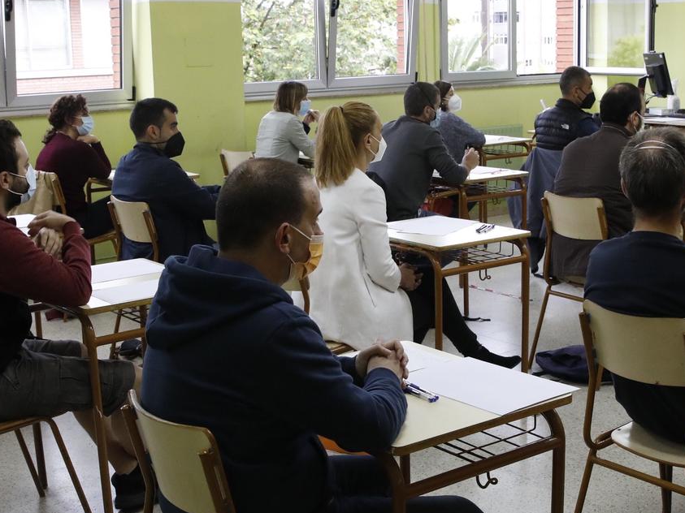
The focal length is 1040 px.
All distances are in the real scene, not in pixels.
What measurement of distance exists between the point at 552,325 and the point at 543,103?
13.5 ft

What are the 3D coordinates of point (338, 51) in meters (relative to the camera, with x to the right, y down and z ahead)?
(-0.03, -1.60, 8.04)

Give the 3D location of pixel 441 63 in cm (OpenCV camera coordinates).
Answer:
(83, -161, 859)

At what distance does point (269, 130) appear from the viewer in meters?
6.02

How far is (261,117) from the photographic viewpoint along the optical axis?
757 centimetres

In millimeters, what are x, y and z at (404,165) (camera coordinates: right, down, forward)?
(293, -431, 4864)

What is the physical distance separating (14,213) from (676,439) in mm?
3819

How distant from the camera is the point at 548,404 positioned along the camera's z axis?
6.96ft

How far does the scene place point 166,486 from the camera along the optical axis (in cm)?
195

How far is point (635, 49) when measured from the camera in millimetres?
9261

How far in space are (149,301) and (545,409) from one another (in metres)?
1.51

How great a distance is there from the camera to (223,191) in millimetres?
1983

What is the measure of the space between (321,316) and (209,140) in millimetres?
3688

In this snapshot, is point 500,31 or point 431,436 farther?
point 500,31

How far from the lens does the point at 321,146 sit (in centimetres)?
364

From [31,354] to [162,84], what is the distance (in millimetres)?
3985

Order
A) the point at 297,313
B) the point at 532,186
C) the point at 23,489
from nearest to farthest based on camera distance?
the point at 297,313, the point at 23,489, the point at 532,186

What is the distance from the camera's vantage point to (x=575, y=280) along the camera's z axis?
15.3 feet

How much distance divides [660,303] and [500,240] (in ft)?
5.53

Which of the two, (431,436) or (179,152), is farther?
(179,152)

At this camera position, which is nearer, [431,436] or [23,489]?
[431,436]

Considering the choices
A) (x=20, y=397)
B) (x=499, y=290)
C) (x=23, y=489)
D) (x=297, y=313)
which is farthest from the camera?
(x=499, y=290)

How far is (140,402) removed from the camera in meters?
2.01
